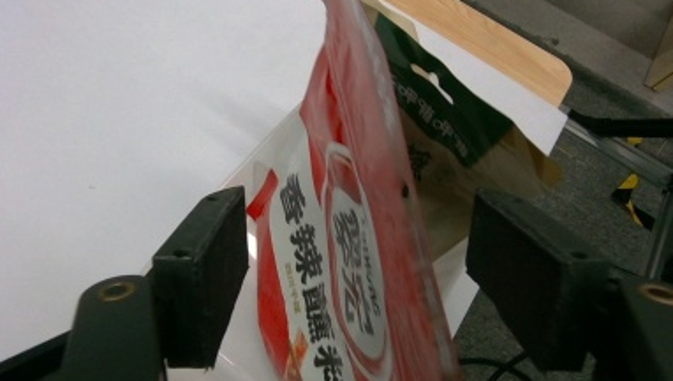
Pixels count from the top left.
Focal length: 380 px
> What's the range from the camera to the green packet at (432, 110), in cm?
18.0 centimeters
> What's the depth to the point at (53, 293), in cm?
24.9 centimeters
> distance camera the point at (541, 127)
Report lengths in cm.
37.0 centimeters
> How far apart are the point at (633, 182) and the green packet at (432, 110) in real space, point to point, in cm?
125.7 centimeters
> I want to know how far the point at (129, 73) is from the camera. Report lengths in cm.
32.8 centimeters
> Give me the range from the camera to the point at (492, 288). Report lengths in cm.
9.1 centimeters
> Which object, the point at (191, 258) or the point at (14, 52), has more distance to the camera?
the point at (14, 52)
